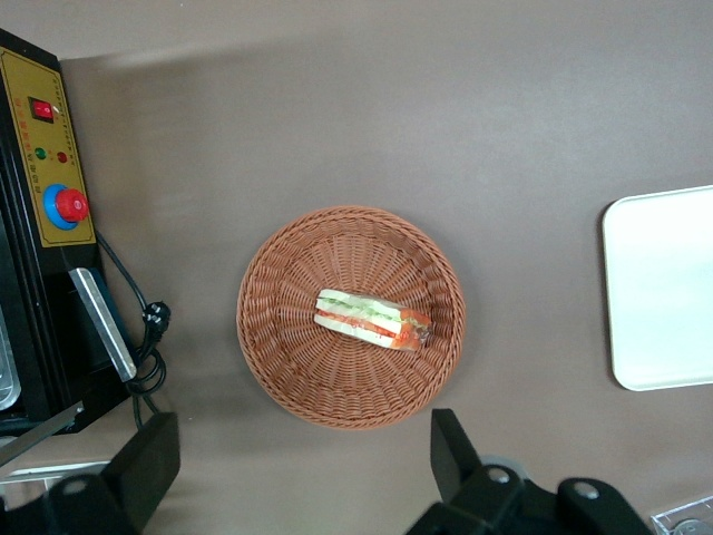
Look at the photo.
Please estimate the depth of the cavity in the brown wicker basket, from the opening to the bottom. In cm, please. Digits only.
4.4

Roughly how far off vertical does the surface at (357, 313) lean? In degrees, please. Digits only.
42

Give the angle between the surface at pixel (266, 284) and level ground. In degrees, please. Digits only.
54

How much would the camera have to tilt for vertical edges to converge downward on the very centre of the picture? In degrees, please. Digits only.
7

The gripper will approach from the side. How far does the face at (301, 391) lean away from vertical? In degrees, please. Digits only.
30

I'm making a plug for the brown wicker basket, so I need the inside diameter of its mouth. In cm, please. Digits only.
27.2

